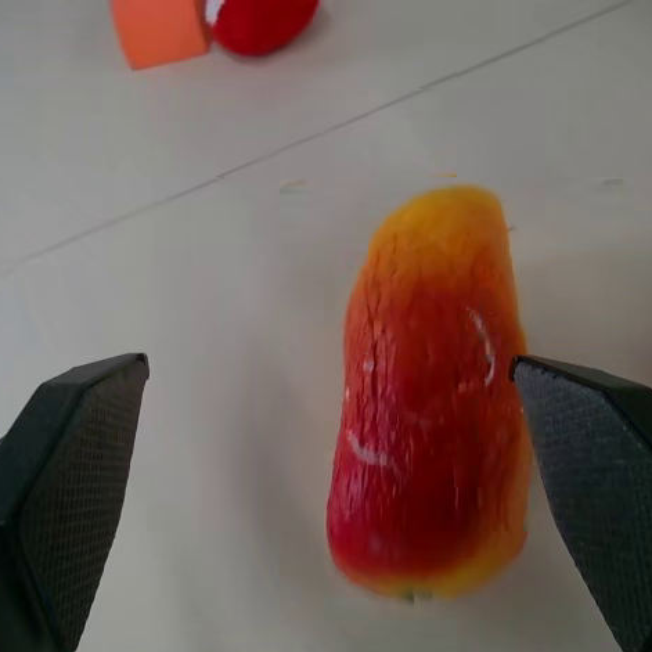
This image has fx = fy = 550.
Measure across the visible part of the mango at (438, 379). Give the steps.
Real size: about 10.6 cm
Opposite edges: (420, 594), (455, 186)
Size in pixels = sqrt((455 - 420)^2 + (594 - 186)^2) = 409 px
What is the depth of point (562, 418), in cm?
8.6
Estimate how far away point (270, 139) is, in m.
0.26
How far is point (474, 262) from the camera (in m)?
0.14
